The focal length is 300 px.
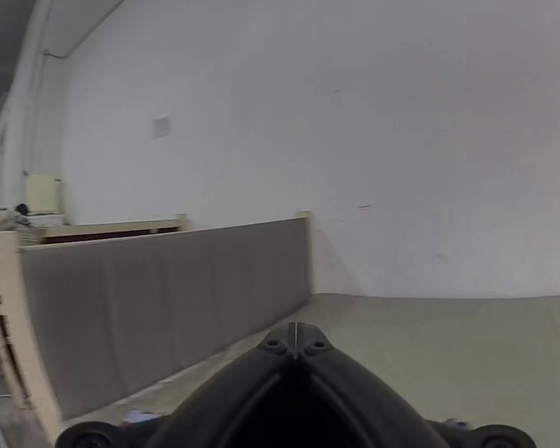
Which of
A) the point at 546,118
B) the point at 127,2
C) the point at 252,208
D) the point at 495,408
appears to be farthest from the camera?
the point at 127,2

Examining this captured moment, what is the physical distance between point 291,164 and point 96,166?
2.14 metres

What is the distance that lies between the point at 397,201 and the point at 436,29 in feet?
2.61

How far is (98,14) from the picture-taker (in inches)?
96.56

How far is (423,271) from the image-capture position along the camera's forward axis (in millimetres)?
1135

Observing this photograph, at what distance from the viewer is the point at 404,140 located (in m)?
1.13

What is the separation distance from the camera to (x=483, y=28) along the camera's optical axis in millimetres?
874

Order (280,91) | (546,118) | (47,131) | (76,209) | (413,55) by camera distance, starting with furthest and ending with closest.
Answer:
(47,131)
(76,209)
(280,91)
(413,55)
(546,118)

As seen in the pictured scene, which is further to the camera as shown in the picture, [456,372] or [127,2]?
[127,2]

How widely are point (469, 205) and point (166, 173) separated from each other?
177.6cm

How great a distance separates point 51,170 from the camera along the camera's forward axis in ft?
10.55

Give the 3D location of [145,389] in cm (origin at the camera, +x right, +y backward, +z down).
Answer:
(-31.2, -58.3, 38.5)

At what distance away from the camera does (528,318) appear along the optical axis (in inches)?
28.07

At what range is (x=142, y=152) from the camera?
6.729ft

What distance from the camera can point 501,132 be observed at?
0.91 metres

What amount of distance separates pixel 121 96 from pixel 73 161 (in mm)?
1219

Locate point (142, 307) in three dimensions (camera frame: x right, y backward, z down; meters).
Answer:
(-0.307, -0.610, 0.191)

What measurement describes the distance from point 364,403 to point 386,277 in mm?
1252

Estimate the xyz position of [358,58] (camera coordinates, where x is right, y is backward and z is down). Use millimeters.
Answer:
(356, -1189, -753)

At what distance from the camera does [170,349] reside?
0.66m

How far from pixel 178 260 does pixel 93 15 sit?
11.842 feet

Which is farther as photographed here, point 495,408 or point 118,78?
point 118,78

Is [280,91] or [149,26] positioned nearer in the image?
[280,91]
